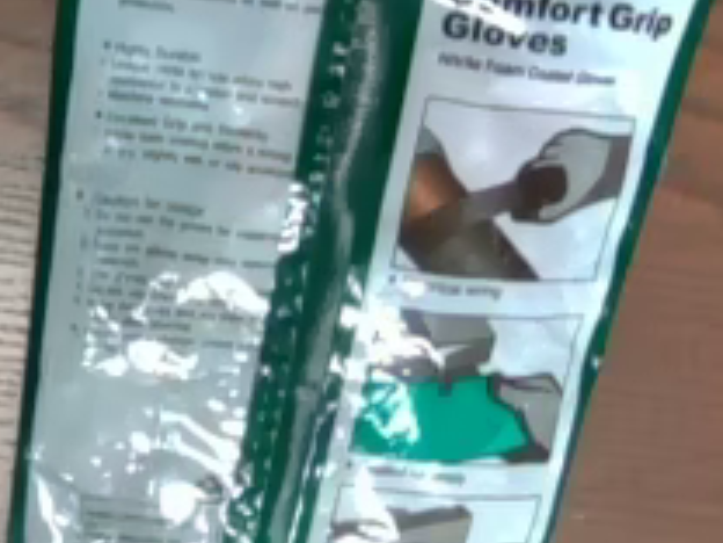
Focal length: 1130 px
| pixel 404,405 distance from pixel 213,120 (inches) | 3 |
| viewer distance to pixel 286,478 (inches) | 11 |
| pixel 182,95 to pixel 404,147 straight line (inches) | 2 |
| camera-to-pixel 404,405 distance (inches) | 11 |
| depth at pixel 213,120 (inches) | 9 |
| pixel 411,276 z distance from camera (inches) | 10 |
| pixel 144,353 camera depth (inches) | 10 |
